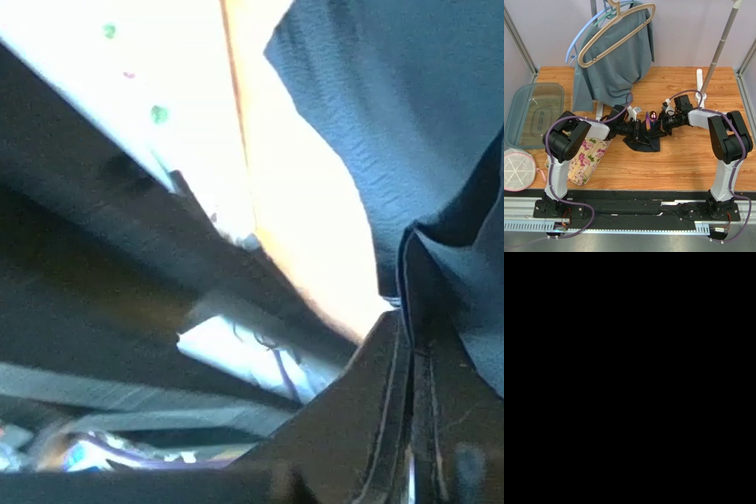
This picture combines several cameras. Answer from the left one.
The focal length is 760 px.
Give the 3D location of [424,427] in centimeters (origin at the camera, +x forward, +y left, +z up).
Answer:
(8.6, -2.0, -2.0)

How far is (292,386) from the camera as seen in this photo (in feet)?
0.514

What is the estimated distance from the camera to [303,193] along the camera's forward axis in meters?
0.329

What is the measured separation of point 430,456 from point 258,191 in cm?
34.1

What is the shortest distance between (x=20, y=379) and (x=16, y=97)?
0.051 metres

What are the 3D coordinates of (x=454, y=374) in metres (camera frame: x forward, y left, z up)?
(0.103, -0.028, -0.017)

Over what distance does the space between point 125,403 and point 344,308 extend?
0.230 metres

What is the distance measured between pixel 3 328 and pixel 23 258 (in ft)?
0.042

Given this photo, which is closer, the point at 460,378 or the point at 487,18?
the point at 460,378

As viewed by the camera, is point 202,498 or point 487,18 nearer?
point 202,498

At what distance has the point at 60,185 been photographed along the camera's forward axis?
149mm

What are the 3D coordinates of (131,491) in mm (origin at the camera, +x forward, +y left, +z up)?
(35, 5, -10)

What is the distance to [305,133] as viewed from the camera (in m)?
0.278

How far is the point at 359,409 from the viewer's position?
0.093 metres

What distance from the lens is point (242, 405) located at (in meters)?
0.152

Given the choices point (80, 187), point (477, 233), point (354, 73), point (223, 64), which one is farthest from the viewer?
point (223, 64)

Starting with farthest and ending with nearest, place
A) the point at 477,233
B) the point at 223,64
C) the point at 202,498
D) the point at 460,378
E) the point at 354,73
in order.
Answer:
the point at 223,64
the point at 354,73
the point at 477,233
the point at 460,378
the point at 202,498

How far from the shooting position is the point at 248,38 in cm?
28.2

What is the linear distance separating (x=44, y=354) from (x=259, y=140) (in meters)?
0.221

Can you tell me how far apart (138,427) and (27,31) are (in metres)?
0.089

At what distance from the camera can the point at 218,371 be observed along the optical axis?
151 millimetres

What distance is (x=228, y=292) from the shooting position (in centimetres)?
15.4
